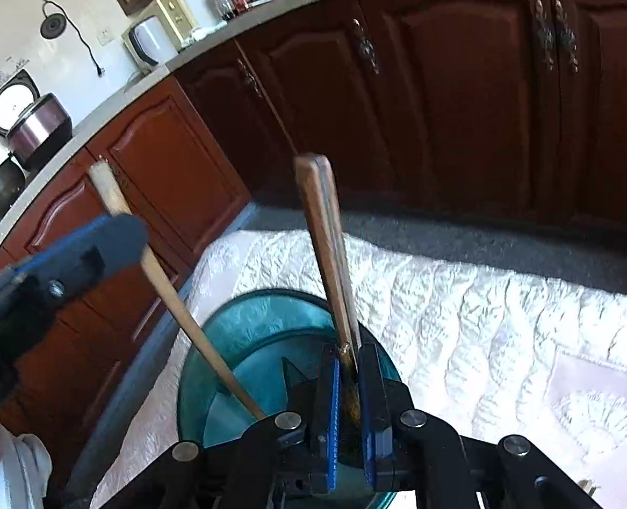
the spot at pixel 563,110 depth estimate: 51 cm.
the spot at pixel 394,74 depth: 69 cm.
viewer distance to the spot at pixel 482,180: 80 cm.
